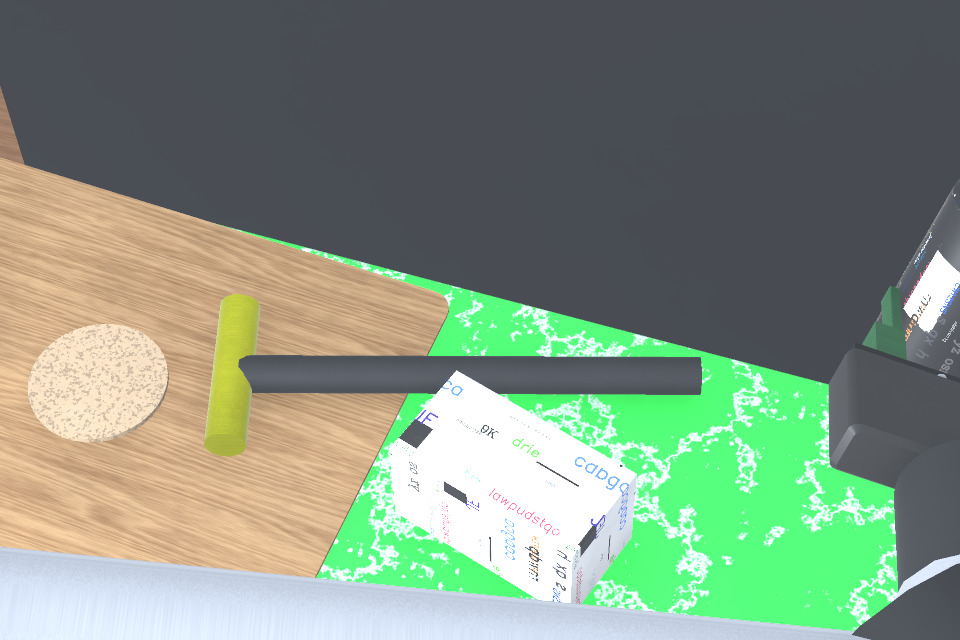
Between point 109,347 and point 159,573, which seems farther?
point 109,347

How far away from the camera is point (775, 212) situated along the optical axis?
1.705 m

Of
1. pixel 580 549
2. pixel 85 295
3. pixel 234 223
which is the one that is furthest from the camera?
pixel 234 223

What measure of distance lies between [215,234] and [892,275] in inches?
25.38

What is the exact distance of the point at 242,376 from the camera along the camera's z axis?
4.173ft

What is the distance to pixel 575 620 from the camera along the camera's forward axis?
0.743 meters

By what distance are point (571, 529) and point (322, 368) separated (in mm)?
221

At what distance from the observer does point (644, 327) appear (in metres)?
1.900

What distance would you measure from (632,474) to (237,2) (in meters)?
0.733

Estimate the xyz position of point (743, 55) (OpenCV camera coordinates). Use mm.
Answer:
(209, -210, 1570)

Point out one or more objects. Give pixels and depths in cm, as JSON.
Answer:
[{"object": "coaster", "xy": [98, 383], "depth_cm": 129.5}]

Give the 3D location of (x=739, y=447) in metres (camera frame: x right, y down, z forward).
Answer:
(0.166, 0.082, 1.265)

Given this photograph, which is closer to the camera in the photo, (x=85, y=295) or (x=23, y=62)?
(x=85, y=295)

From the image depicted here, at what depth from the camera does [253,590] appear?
72.8 centimetres

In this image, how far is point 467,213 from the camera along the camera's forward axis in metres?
1.851

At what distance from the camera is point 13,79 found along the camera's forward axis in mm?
1923

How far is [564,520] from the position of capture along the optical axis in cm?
114.7

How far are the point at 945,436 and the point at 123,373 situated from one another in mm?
600
